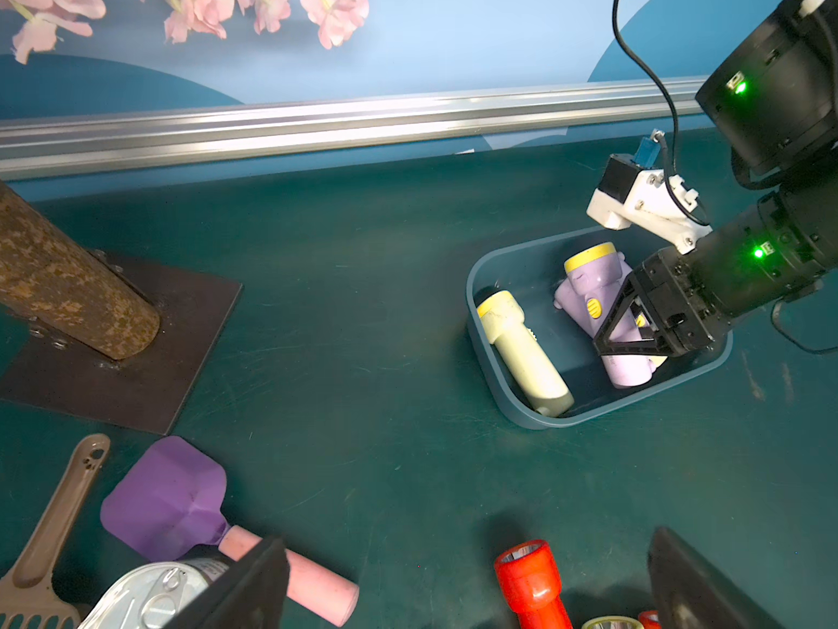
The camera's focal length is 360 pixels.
sideways alignment to the brown slotted scoop @ (44, 542): left: 11.3 inches
fingertip centering move for the tin can @ (160, 593): left: 7.0 inches / down: 5.4 inches
the brown slotted scoop @ (44, 542) forward separation from the gripper tips along the gripper's pointing direction: 3.7 inches
the pink handle @ (319, 588) lateral position vs fingertips: left: 4.0 inches
left or right from the fingertips to the slate-blue storage box @ (479, 338): right
range to the pale green flashlight @ (521, 352) from gripper tips: 9.3 inches
the red flashlight @ (532, 588) lateral displacement from the gripper axis: right: 1.8 inches
the pink handle @ (319, 588) forward distance from tips along the gripper's pointing direction: 3.3 inches
